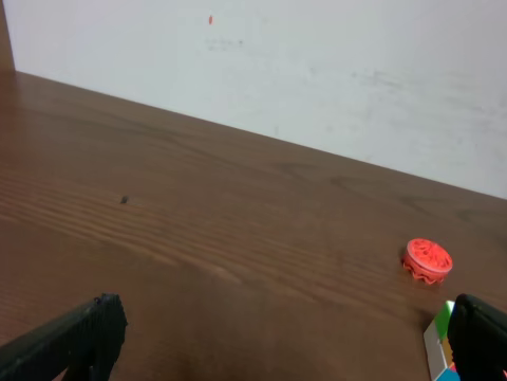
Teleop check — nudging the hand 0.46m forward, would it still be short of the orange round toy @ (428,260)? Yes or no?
No.
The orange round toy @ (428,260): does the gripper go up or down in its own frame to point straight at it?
down
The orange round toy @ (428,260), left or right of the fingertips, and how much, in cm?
right by 16
